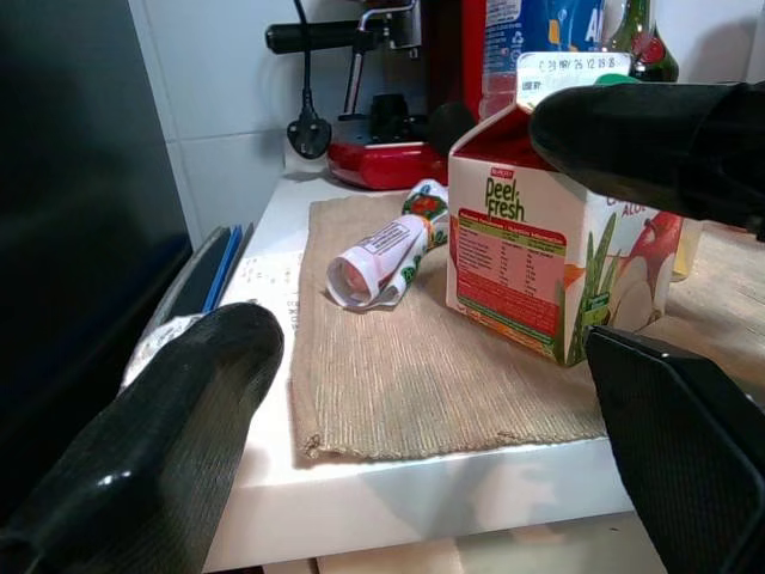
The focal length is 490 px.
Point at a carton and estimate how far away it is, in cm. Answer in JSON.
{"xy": [551, 257], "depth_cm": 16.5}
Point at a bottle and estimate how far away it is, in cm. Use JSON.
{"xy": [636, 36], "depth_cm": 53.0}
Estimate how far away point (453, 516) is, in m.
0.150
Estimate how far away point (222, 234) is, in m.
0.636
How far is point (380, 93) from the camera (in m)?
0.601
